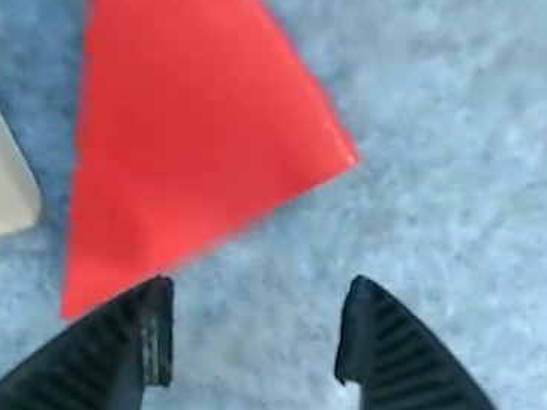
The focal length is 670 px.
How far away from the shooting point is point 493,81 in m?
0.123

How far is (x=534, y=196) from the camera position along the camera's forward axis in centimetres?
13.7

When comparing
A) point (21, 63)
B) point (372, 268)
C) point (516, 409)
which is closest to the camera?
point (21, 63)

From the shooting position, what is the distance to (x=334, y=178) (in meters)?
0.132

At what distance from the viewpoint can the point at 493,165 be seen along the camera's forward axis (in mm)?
132

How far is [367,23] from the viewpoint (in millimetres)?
116

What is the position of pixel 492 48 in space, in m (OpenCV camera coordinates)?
(0.038, -0.027, 0.120)

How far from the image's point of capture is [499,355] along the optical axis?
6.28 inches

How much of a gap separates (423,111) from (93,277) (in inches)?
2.85

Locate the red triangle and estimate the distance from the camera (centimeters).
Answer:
(171, 112), 11.9 centimeters

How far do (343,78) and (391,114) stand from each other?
12 mm

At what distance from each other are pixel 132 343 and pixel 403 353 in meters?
0.041

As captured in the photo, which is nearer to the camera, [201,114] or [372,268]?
[201,114]

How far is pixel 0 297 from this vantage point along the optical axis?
0.142 meters

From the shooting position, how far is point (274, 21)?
4.50 inches

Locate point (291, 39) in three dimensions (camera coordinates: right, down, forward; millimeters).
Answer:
(3, -29, 116)

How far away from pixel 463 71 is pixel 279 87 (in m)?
0.033

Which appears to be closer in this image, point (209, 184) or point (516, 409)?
point (209, 184)
